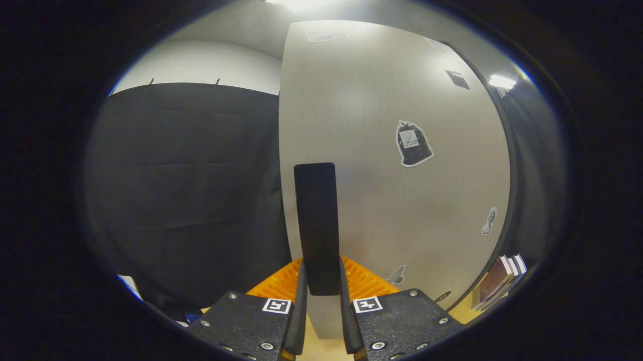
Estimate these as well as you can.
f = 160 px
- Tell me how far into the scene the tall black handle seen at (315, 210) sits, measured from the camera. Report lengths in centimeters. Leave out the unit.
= 12
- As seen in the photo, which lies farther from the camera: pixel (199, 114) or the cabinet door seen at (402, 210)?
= pixel (199, 114)
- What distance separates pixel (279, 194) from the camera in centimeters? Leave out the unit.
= 118
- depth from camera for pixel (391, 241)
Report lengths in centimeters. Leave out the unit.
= 16
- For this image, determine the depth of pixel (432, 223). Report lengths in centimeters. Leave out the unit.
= 15
